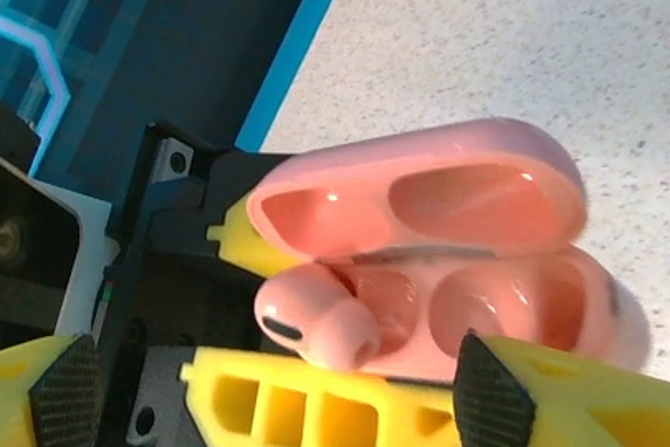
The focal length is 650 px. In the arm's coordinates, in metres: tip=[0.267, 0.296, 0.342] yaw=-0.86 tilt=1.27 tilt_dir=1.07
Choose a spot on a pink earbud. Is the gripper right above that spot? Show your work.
Pink earbud: at (308, 312)
Going straight down, the gripper lands at: (423, 406)
Error right in the picture ~ -0.005 m
Error up in the picture ~ 0.012 m
Picture right, in the arm's axes = (cos(yaw), sin(yaw)) = (cos(-0.86), sin(-0.86)) = (0.652, -0.758)
Picture up, in the arm's axes = (-sin(yaw), cos(yaw)) = (0.758, 0.652)
Move = error right * picture right + error up * picture up = -0.005 * (0.652, -0.758) + 0.012 * (0.758, 0.652) = (0.006, 0.012) m
Goal = tip + move = (0.267, 0.296) + (0.006, 0.012) = (0.273, 0.308) m
Distance to move = sqrt(0.006**2 + 0.012**2) = 0.013 m
Lined up (within 0.02 m)? 0.013 < 0.02, so yes
